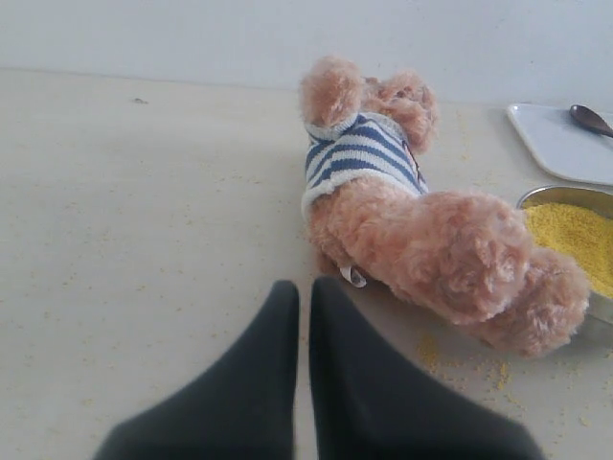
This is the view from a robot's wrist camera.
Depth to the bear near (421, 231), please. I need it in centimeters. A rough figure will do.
26 cm

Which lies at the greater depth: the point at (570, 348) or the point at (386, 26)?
the point at (386, 26)

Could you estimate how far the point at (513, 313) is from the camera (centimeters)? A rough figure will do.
26 cm

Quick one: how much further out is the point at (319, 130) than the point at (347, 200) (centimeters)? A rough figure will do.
6 cm

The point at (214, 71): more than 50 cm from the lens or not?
yes

